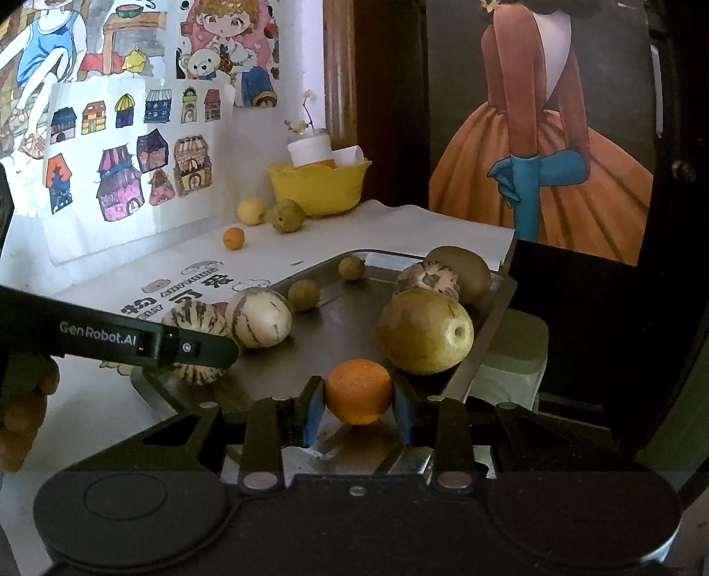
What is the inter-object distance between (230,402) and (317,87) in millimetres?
714

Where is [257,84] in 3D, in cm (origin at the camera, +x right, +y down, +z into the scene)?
(-20.7, -45.1, 54.3)

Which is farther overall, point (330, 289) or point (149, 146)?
point (149, 146)

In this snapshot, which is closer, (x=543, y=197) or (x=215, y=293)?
(x=215, y=293)

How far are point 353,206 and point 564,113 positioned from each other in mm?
563

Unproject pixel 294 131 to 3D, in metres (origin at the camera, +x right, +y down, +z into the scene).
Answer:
(-0.132, -0.357, 0.606)

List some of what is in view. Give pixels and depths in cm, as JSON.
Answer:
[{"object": "small orange", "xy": [358, 390], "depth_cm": 13.0}, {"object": "green pear", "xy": [423, 337], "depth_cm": 17.3}, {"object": "kiwi", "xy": [463, 266], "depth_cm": 26.1}]

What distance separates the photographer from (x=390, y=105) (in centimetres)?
75.6

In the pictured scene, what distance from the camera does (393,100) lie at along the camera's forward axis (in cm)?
76.6

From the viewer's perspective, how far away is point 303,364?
224 millimetres

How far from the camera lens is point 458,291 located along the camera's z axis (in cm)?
23.7

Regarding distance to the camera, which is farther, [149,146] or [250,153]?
[250,153]

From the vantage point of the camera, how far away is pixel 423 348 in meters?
0.17

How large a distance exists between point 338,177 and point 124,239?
1.217 feet

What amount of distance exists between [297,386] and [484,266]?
177 millimetres

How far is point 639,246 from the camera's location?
598mm

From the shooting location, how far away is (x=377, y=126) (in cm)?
72.3

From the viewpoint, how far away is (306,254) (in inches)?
16.91
